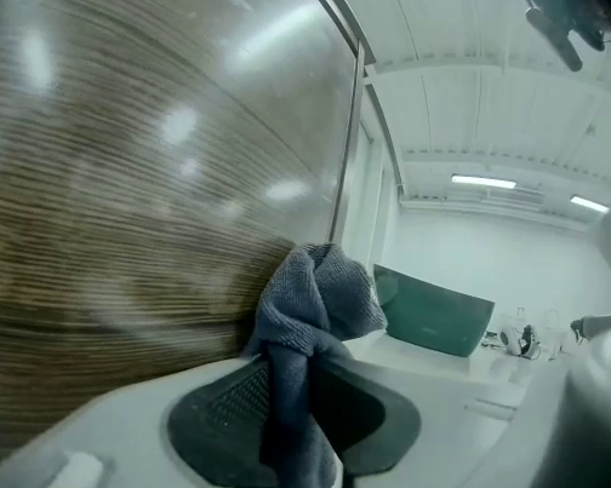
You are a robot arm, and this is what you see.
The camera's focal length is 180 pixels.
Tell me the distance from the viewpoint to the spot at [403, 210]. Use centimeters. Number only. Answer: 409.6
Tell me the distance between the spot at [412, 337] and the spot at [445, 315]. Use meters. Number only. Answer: 0.347
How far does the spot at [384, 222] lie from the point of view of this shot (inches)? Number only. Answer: 117.4
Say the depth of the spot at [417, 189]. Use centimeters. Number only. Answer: 386.5
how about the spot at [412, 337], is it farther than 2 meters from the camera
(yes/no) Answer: no
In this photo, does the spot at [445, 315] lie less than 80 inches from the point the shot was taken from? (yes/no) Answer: yes
